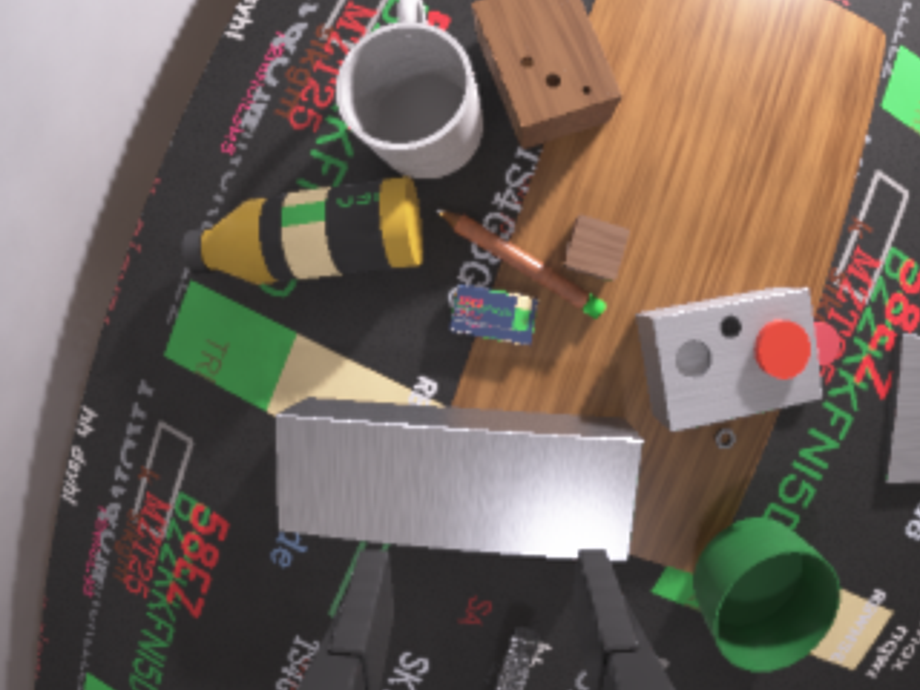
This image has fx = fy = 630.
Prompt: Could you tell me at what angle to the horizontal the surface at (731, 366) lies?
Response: 0°

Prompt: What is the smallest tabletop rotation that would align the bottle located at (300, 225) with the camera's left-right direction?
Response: 5°

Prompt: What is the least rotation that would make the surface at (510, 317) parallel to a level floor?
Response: 0°

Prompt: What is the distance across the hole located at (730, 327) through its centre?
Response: 0.5 in

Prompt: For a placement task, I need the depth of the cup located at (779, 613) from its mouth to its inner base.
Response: 2.4 in

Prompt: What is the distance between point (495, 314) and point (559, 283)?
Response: 1.7 in

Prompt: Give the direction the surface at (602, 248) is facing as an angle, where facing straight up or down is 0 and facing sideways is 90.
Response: 0°

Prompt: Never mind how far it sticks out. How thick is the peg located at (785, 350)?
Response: 1.3 in

